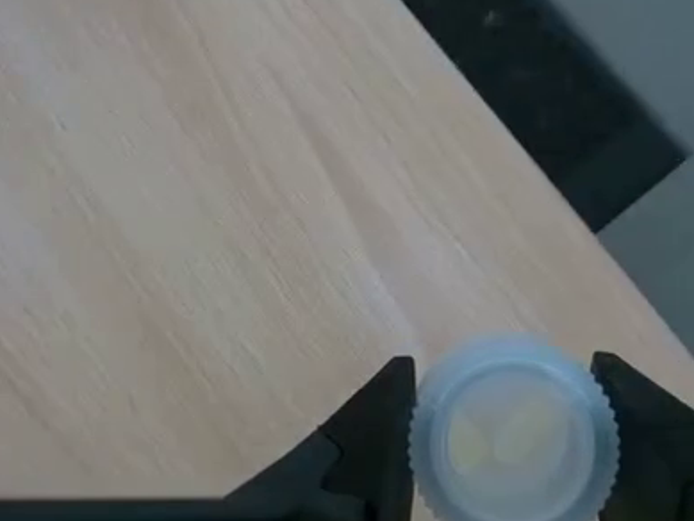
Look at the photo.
Okay, pixel (6, 190) versus pixel (639, 29): which one's closer to the camera?
Pixel (6, 190) is closest.
What's the range from the camera to pixel (111, 29)? (in m)
About 0.203m from the camera.
the depth at pixel (125, 338)? (in m)
Its depth is about 0.179m.
Tell me the distance from the camera to pixel (11, 404). (in m)
About 0.178m.
